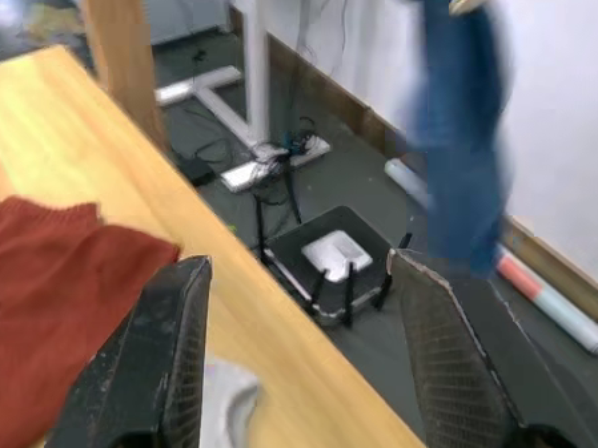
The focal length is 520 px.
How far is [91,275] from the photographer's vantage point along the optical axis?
333 mm

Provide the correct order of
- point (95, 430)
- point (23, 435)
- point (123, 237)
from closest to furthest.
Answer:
1. point (95, 430)
2. point (23, 435)
3. point (123, 237)

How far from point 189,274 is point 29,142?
17.71 inches

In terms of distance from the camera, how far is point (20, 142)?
18.23 inches

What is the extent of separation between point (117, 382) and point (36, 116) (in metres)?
0.51

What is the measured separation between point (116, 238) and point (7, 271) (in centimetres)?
7.6

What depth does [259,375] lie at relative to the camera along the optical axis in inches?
11.47

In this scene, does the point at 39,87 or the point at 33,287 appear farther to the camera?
the point at 39,87

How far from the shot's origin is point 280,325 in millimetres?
318

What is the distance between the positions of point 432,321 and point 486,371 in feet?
0.06

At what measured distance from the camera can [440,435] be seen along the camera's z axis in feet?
0.27

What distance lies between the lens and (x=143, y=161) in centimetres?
43.8

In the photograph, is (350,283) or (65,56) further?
(350,283)

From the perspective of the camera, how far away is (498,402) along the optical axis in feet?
0.21

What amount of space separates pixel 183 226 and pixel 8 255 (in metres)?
0.12

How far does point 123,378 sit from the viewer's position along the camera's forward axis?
6.5cm

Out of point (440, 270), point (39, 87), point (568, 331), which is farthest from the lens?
point (568, 331)

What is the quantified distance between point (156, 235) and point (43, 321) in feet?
0.30

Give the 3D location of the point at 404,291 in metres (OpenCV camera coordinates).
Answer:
(0.020, 0.013, 0.101)

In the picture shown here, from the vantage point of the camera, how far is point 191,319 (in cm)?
7.9

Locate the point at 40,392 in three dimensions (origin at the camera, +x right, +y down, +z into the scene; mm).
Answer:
(-141, 92, 272)

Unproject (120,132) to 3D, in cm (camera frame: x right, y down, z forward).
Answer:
(-16.8, -8.6, 47.4)

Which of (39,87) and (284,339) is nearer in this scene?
(284,339)
